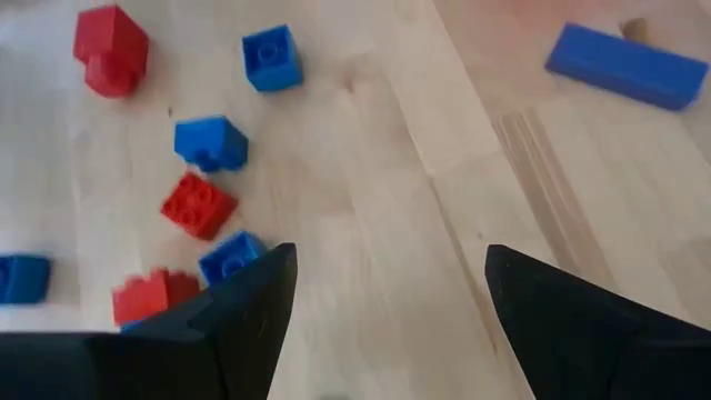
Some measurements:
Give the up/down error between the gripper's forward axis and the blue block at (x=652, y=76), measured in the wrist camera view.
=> 2.1 inches up
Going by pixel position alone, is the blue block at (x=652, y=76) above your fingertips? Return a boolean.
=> true
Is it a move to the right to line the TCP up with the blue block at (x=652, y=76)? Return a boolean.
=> true
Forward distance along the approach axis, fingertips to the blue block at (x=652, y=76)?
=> approximately 4.3 inches
